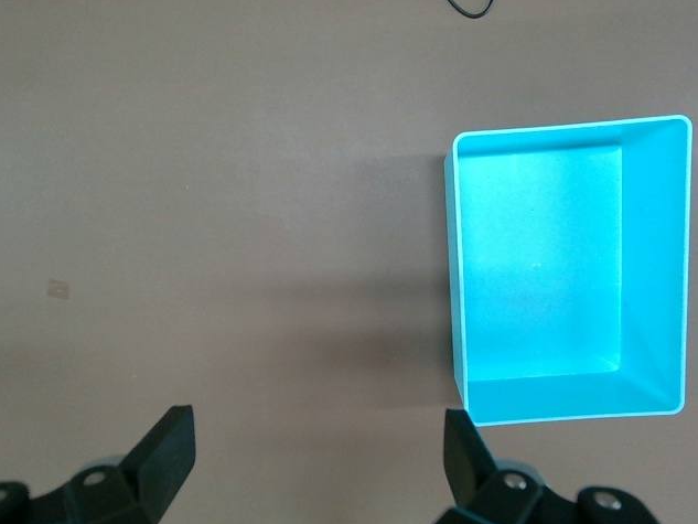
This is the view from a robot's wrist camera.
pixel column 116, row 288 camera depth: 57.2 cm
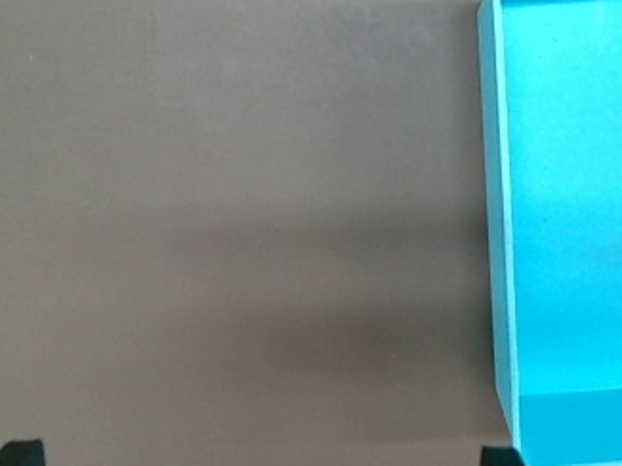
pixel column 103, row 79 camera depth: 54.5 cm
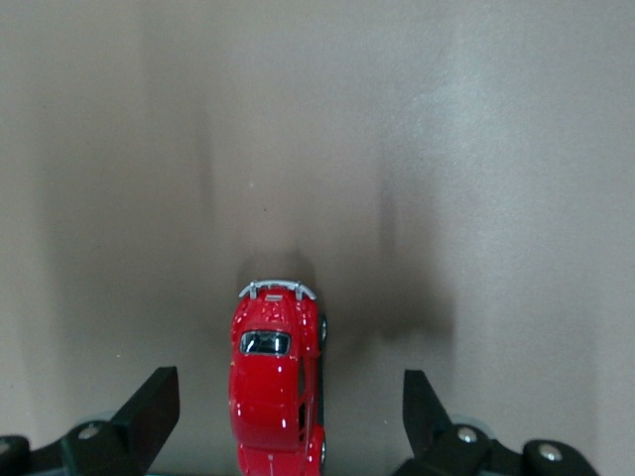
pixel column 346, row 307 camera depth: 20.4 cm
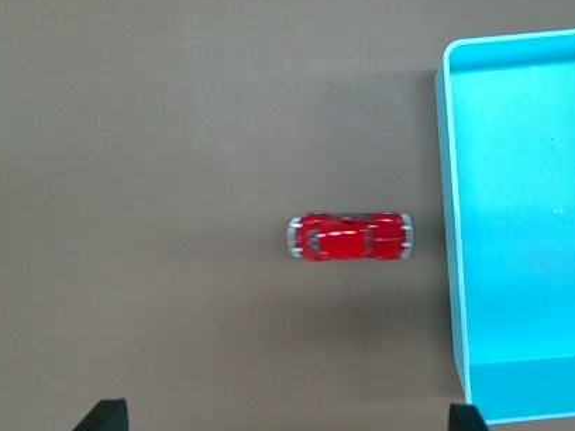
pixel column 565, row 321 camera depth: 52.9 cm
